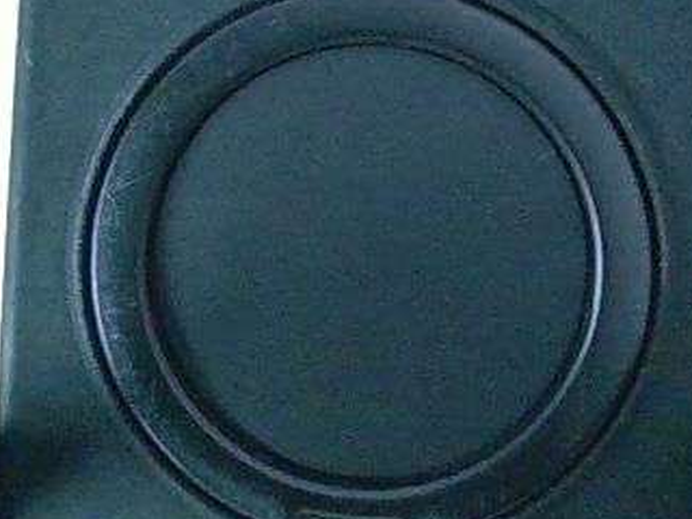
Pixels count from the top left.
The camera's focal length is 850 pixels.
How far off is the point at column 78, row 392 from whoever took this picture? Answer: 8.8 centimeters.
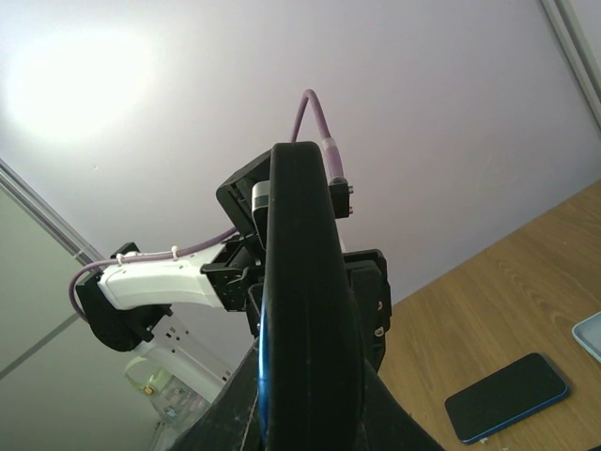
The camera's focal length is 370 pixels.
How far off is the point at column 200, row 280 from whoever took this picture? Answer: 38.6 centimeters.
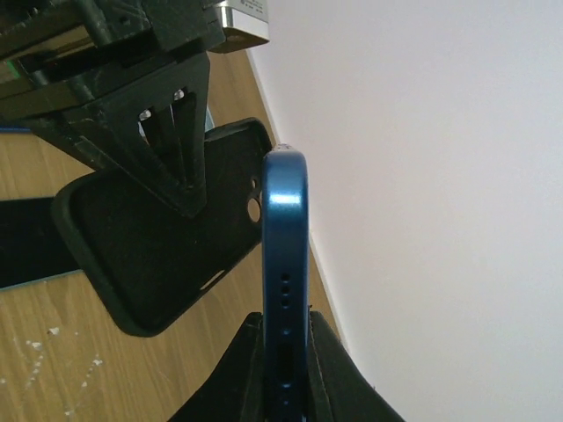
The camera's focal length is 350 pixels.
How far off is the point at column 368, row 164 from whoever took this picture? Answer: 53.0 centimeters.
